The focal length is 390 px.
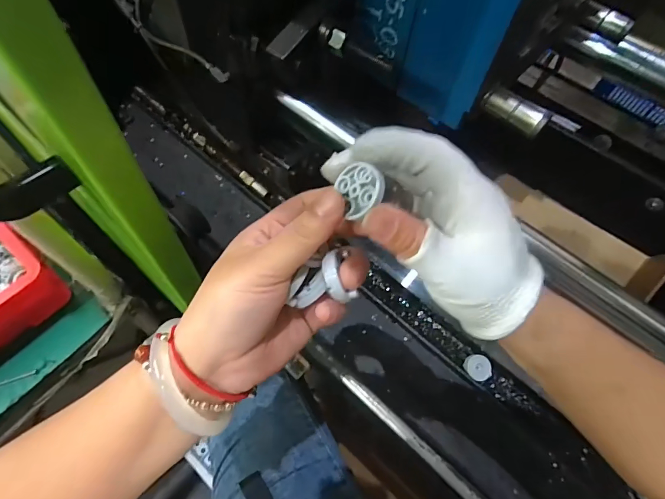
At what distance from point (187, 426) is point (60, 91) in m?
0.167

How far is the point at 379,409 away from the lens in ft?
1.244

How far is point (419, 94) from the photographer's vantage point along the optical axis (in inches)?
17.69

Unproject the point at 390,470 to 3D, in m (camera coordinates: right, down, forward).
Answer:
(0.112, 0.425, 0.753)

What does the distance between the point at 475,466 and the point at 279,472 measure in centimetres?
22.4

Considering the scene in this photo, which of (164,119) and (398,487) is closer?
(164,119)

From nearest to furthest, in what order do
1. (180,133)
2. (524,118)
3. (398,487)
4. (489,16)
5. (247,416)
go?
1. (489,16)
2. (524,118)
3. (247,416)
4. (180,133)
5. (398,487)

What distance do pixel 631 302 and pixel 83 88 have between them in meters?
0.459

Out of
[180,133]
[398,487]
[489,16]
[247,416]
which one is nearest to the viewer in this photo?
[489,16]

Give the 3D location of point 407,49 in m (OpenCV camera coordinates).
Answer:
(0.082, -0.219, 0.422)

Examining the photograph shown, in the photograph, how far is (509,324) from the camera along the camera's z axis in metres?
0.210

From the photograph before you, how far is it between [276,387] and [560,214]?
680mm

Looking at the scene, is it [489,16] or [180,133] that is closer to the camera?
[489,16]

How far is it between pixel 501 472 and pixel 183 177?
56.9 centimetres

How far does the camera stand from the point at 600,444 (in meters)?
0.272

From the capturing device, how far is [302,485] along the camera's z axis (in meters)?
0.457

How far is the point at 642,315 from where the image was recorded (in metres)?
0.368

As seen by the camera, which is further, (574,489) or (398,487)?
(398,487)

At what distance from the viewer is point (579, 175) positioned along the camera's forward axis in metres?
0.800

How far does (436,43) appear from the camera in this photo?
39.4 cm

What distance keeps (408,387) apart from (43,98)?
444mm

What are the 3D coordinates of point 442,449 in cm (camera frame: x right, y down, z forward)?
(12.6, 23.0, 44.8)

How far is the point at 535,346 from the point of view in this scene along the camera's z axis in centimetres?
22.4
